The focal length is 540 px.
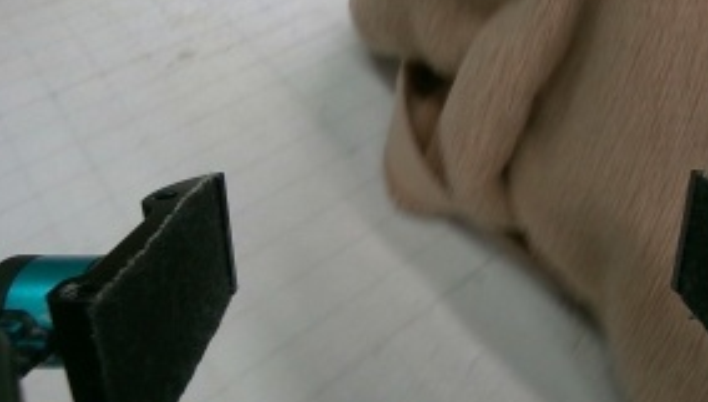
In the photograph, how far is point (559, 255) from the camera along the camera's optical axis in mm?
173

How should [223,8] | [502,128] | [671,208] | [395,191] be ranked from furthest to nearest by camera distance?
[223,8], [395,191], [502,128], [671,208]

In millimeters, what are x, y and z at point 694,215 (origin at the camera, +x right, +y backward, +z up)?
(58, -89, -3)

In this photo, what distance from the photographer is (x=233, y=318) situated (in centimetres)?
19.5

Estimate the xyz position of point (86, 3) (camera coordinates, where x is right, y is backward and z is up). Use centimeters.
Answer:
(-15.1, -31.4, 11.2)

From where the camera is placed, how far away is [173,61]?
0.923 feet

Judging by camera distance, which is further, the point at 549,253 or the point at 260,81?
the point at 260,81

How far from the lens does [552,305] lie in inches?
7.57

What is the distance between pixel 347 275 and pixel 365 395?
0.044m

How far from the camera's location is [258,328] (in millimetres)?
193

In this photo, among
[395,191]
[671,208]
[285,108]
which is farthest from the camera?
[285,108]

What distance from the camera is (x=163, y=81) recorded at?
0.272 metres

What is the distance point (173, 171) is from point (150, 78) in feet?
0.212

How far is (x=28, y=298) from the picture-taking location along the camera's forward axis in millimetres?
76

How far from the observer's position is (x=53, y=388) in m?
0.184

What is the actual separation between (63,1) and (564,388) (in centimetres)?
32.5

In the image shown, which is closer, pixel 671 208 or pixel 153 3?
pixel 671 208

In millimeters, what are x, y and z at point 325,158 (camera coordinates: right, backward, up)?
(-12, -238, 19)

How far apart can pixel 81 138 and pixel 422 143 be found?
15.3 cm

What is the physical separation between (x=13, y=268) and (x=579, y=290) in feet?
0.508

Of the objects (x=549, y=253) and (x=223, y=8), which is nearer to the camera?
(x=549, y=253)

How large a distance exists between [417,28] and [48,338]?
0.174 metres

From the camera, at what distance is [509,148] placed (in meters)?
0.171
